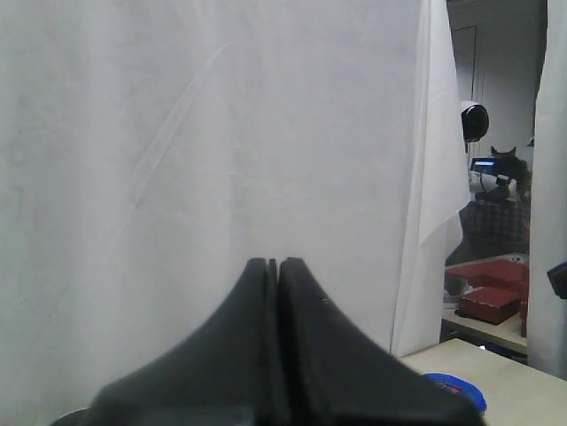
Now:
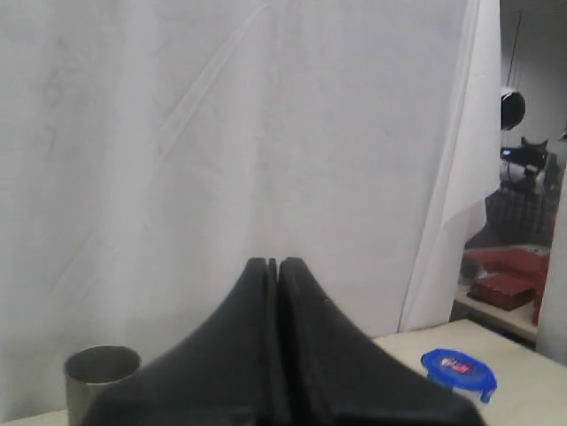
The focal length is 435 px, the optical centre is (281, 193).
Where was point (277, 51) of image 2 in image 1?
[241, 91]
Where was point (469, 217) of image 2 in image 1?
[446, 233]
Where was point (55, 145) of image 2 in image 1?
[23, 204]
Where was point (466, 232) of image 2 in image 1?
[445, 249]
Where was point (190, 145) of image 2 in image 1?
[161, 190]
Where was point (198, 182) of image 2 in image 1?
[173, 226]
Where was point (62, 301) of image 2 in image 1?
[40, 363]
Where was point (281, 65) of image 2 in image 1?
[246, 104]
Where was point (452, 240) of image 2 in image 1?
[432, 258]
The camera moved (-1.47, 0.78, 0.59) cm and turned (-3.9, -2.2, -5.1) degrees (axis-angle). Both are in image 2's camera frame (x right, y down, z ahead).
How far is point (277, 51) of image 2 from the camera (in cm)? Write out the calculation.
Same point in image 1: (241, 91)
Lens distortion: small
Without the rotation = (241, 91) rotated by (3.9, 2.2, 5.1) degrees = (268, 57)
Disparity in x = 268 - 277 = -9 px, too small to triangulate
Depth by eye ~ 71.4 cm
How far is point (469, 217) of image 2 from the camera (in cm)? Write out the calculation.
Same point in image 1: (446, 233)
Lens distortion: small
Without the rotation = (446, 233) rotated by (3.9, 2.2, 5.1) degrees = (462, 219)
Disparity in x = 462 - 469 = -7 px, too small to triangulate
Depth by eye ~ 107.2 cm
